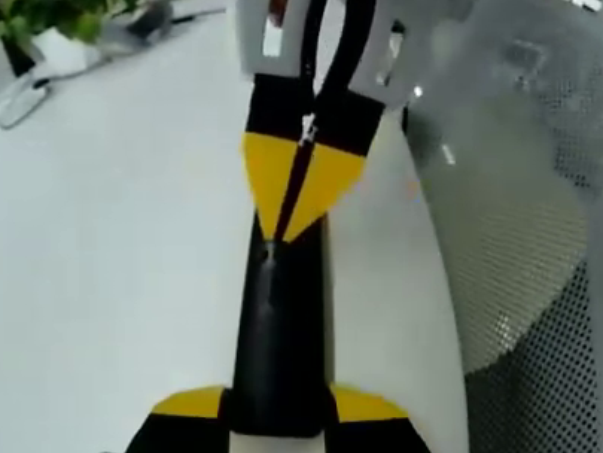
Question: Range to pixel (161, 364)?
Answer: About 13.2 cm.

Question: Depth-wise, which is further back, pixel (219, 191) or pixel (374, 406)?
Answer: Pixel (219, 191).

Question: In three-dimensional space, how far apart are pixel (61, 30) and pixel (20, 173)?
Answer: About 33.9 cm.

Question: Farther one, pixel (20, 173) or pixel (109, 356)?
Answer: Pixel (20, 173).

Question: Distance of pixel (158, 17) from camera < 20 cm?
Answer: No.

